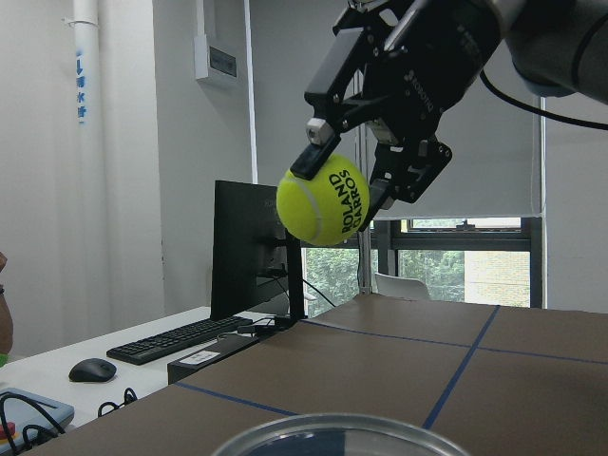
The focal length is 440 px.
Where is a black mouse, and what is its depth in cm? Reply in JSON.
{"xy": [91, 370], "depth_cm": 101.0}
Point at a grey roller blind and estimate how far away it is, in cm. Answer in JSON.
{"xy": [494, 161], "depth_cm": 233.3}
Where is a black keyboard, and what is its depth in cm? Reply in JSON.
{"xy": [175, 339], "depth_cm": 125.6}
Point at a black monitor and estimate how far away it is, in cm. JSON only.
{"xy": [252, 246], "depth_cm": 112.2}
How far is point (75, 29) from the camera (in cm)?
225.3
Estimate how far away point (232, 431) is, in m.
0.56
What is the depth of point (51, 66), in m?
2.35
